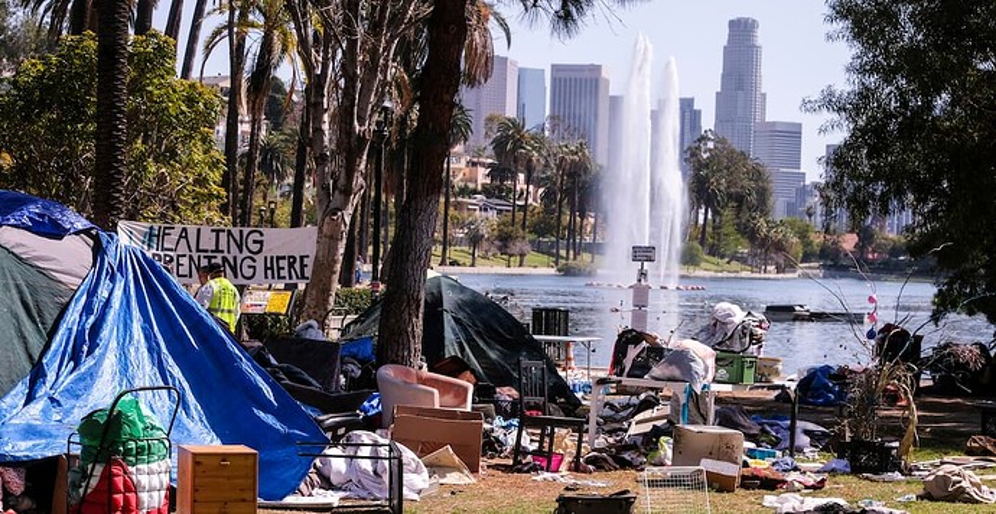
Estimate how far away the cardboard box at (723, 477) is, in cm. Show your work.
Opposite edges: (700, 466), (741, 466)
Physical size ≈ 33.7 cm
Apparent size = 741 - 700 = 41 px
Focal length ≈ 1440 px
Depth = focal length * physical size / apparent size = 1440 * 33.7 / 41 = 1183.6 cm
